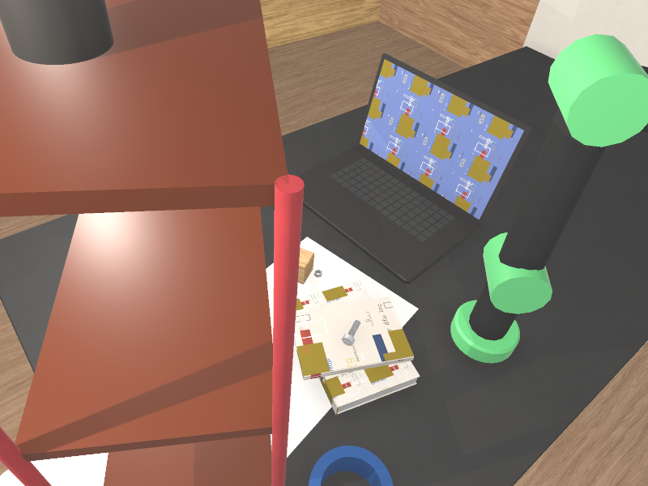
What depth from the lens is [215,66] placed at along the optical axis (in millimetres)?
313

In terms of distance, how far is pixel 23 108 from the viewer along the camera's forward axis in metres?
0.263

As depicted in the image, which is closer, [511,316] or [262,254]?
[262,254]

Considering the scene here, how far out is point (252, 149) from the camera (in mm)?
254

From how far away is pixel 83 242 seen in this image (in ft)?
1.808

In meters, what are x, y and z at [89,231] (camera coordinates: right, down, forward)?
(-0.265, -0.013, 0.564)

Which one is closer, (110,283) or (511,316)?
(110,283)

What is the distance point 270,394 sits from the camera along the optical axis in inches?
17.42

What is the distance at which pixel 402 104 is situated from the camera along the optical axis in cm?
107.0

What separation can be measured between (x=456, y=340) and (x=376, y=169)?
461 millimetres

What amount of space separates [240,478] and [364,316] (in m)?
0.304

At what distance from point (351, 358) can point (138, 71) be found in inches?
21.73

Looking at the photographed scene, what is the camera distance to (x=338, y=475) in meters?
0.667

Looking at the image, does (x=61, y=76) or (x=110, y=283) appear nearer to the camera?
(x=61, y=76)

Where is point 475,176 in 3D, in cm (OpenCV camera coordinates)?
(30.3, -13.4, 100.1)

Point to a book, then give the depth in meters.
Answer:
[338, 321], 0.798 meters

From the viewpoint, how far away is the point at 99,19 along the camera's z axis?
0.301 m

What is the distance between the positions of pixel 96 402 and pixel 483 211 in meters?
0.808
